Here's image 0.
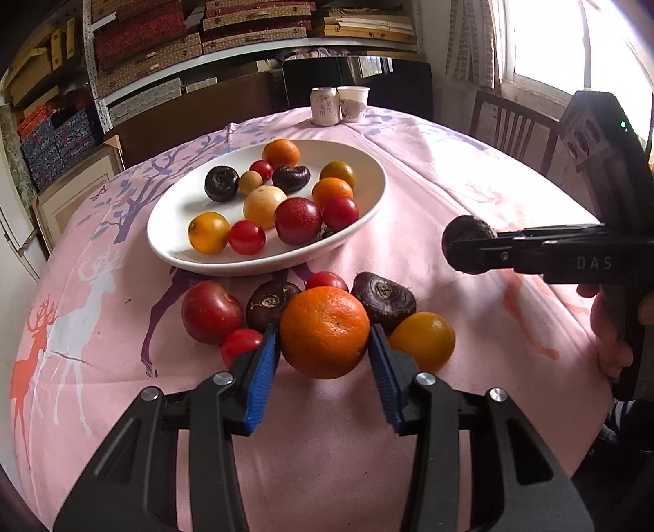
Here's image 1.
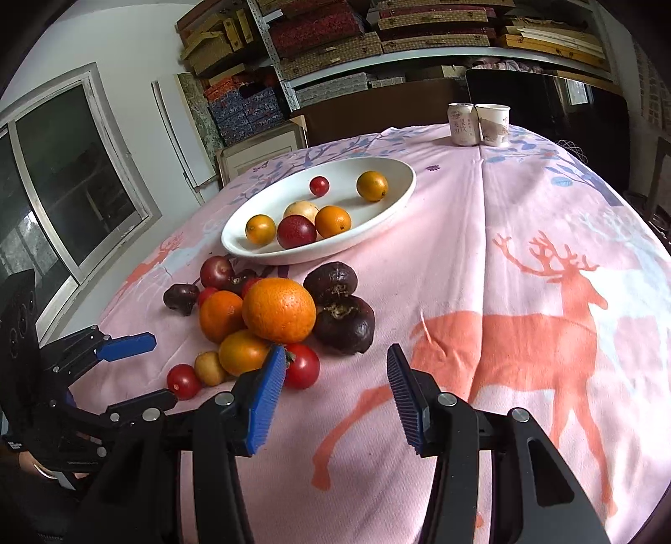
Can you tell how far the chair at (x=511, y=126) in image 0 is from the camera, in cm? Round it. 61cm
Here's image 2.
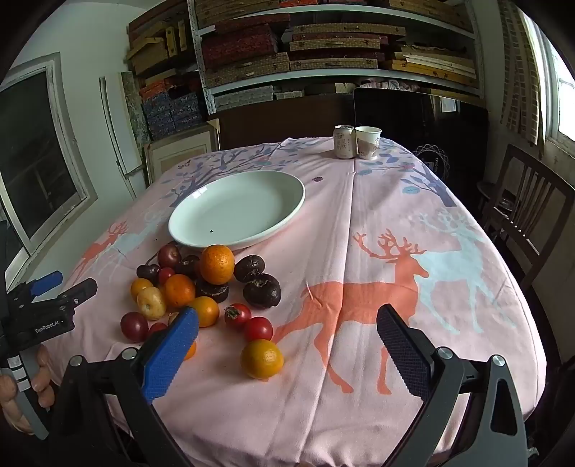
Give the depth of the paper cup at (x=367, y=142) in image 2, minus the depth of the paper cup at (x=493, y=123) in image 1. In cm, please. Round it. 16cm
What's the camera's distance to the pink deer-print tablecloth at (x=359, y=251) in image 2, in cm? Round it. 29cm
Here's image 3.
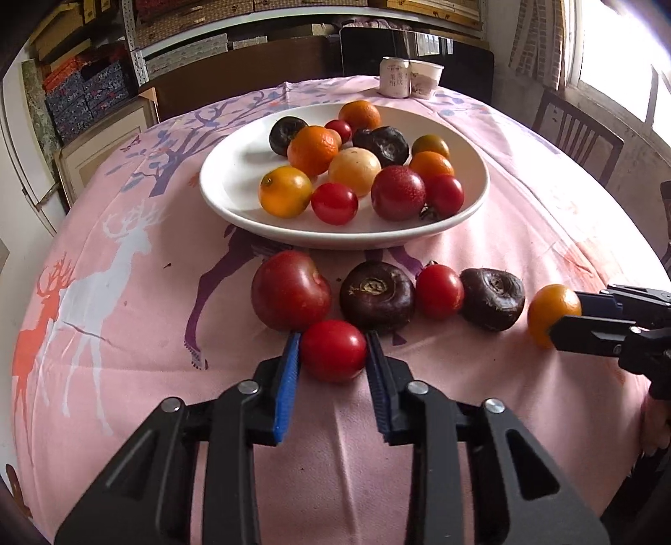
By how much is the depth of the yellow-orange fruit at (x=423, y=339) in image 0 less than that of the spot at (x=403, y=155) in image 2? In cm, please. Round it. 41cm
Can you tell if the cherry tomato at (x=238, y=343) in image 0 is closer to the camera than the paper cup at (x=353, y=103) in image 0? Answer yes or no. yes
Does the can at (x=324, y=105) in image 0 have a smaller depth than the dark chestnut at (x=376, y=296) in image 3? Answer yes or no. no
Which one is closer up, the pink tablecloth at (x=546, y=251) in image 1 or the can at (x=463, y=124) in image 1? the pink tablecloth
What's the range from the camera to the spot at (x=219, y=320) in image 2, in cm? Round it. 24cm
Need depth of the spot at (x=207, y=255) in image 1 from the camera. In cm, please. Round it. 37cm
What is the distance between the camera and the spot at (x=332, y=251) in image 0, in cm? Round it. 21cm
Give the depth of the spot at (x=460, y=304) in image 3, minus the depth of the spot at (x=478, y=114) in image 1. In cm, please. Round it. -24cm
